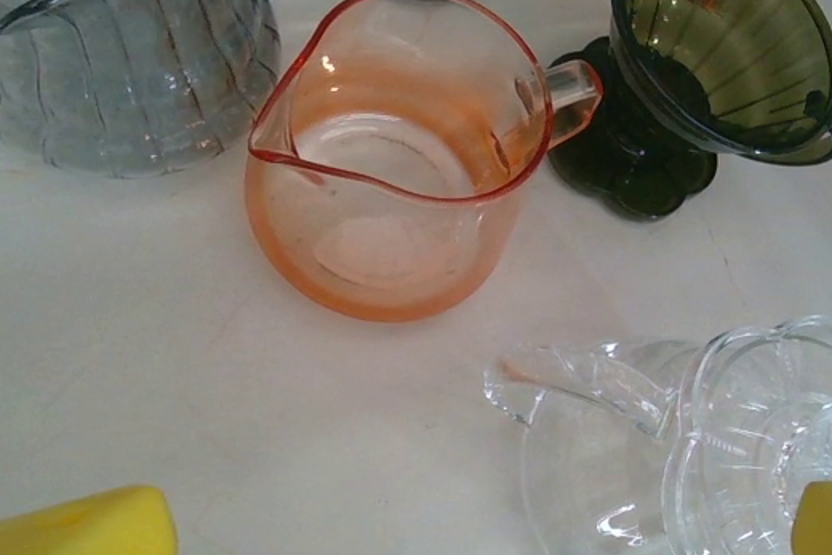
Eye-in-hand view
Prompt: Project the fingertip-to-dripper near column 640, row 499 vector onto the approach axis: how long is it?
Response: Approx. 5.0 in

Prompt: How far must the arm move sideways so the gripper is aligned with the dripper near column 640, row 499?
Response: Right by 2.7 in

